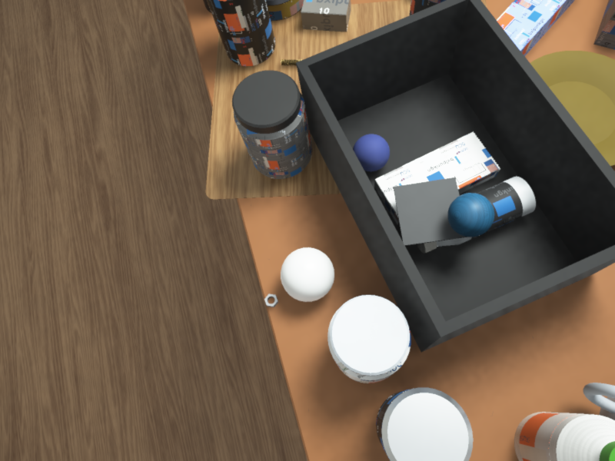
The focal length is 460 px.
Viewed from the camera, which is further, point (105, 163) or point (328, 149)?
point (105, 163)

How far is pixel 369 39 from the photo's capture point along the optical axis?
46.9 cm

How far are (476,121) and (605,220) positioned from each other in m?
0.20

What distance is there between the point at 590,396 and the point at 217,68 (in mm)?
568

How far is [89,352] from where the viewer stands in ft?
4.84

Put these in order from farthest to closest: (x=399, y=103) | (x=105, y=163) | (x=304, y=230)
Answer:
(x=105, y=163) > (x=399, y=103) > (x=304, y=230)

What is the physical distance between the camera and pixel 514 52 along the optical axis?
446 mm

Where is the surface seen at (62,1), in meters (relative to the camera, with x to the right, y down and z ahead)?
(-1.087, -1.019, 2.042)

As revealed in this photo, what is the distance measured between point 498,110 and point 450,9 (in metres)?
0.12

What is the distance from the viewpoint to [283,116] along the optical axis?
45.4 cm

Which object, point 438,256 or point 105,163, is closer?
point 438,256

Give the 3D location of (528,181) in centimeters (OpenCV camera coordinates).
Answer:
(24.5, -5.4, 51.0)

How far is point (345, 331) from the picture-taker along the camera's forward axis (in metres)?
0.39

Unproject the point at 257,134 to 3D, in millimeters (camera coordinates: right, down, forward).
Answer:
(-51, -98, 470)

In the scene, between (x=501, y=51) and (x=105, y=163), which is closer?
(x=501, y=51)

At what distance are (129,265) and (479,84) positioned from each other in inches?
52.95

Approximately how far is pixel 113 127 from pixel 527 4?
62.42 inches

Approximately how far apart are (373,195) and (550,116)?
18.5 centimetres

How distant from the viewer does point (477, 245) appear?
503 mm

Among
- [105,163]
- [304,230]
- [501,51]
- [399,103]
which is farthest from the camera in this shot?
[105,163]

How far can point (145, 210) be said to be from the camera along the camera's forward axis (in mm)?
1634

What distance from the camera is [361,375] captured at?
395 mm

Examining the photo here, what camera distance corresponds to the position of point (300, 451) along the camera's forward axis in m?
1.31
